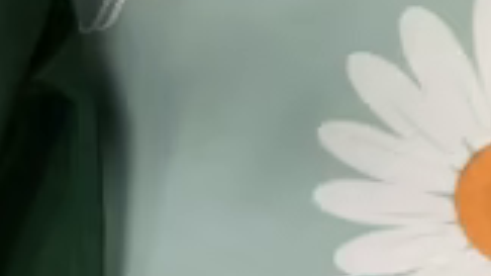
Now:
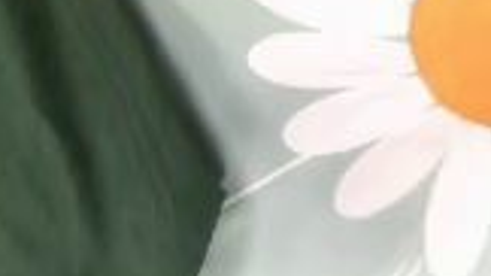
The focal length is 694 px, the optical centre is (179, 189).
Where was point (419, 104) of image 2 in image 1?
[456, 245]
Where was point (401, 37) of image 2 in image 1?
[448, 194]
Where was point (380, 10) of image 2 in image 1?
[434, 172]
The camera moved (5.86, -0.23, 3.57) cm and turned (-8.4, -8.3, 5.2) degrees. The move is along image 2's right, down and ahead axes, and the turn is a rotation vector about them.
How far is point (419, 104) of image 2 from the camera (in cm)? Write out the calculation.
In image 1: (456, 245)
Lens distortion: small
Without the rotation = (456, 245) rotated by (8.4, 8.3, -5.2) degrees = (581, 111)
Disparity in x = 581 - 419 = 162 px
Pixels from centre = 581 - 179 = 402 px
Depth = (focal length * move right - pixels from centre * move ahead) / disparity = (694 * 5.86 - 402 * 3.57) / 162 = (4066.84 - 1435.14) / 162 = 2631.7 / 162 = 16.2 cm
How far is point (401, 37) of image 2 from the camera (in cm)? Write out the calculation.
In image 1: (448, 194)
Lens distortion: small
Without the rotation = (448, 194) rotated by (8.4, 8.3, -5.2) degrees = (570, 57)
Disparity in x = 570 - 401 = 169 px
Pixels from centre = 570 - 179 = 391 px
Depth = (focal length * move right - pixels from centre * move ahead) / disparity = (694 * 5.86 - 391 * 3.57) / 169 = (4066.84 - 1395.87) / 169 = 2670.97 / 169 = 15.8 cm
